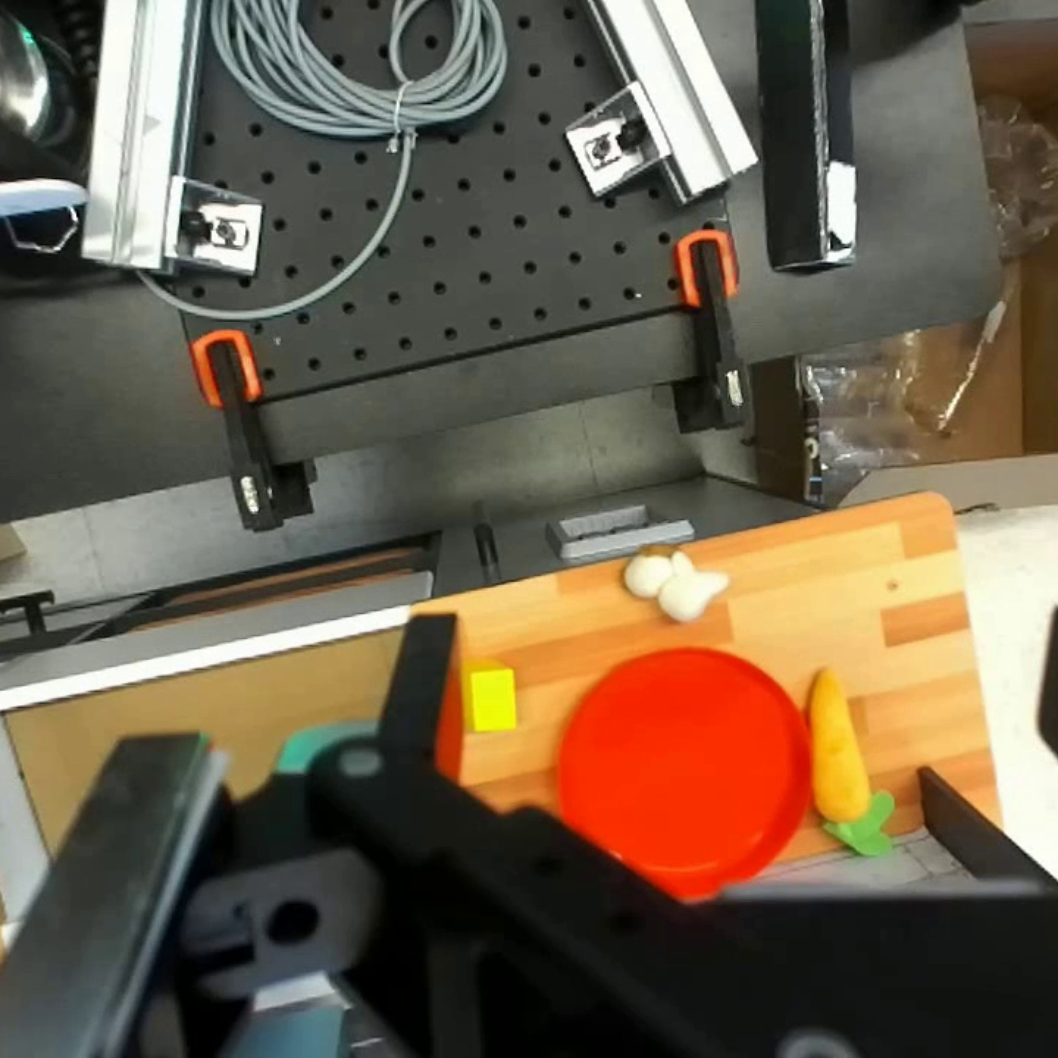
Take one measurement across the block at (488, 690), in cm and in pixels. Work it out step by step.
True span ≈ 4.9 cm
Edge pixels: (487, 661), (491, 731)
Span in pixels = √((491 − 487)² + (731 − 661)²) = 70 px
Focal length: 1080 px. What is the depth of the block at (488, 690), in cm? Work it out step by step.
Distance = focal length × true span ÷ span in pixels = 1080 × 4.9 ÷ 70 = 75.6 cm
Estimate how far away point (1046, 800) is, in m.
1.424
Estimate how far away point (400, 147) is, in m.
0.591
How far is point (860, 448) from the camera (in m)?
1.290
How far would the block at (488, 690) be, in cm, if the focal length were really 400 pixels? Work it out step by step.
Distance = focal length × true span ÷ span in pixels = 400 × 4.9 ÷ 70 = 28.0 cm
